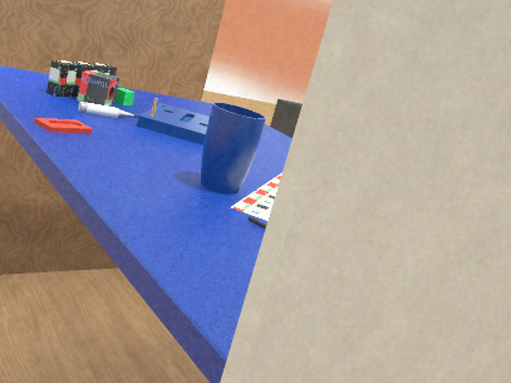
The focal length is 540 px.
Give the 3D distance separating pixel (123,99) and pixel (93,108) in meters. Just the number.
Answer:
0.158
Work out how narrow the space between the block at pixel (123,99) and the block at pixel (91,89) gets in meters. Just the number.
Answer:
0.020
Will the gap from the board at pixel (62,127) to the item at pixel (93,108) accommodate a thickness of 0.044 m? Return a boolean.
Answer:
true
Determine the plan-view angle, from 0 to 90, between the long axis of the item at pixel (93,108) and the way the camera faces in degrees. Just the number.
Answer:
58
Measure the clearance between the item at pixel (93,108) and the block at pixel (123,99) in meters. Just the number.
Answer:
0.119
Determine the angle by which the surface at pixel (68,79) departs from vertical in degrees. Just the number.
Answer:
0
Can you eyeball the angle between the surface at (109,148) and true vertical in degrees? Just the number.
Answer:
90
